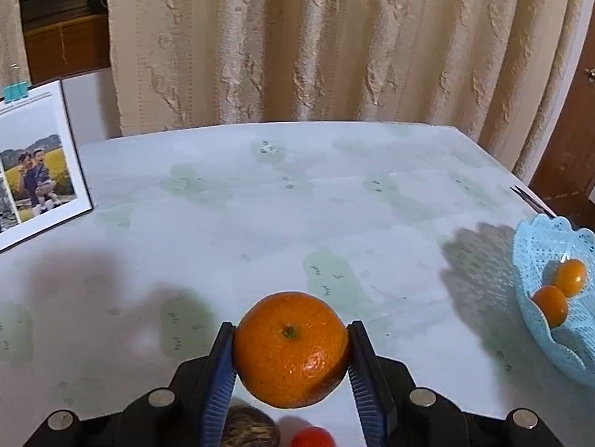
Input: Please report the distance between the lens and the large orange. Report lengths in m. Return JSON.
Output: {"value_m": 0.100}
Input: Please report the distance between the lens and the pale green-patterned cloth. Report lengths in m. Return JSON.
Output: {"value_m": 0.352}
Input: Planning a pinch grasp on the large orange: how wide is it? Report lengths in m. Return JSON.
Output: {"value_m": 0.035}
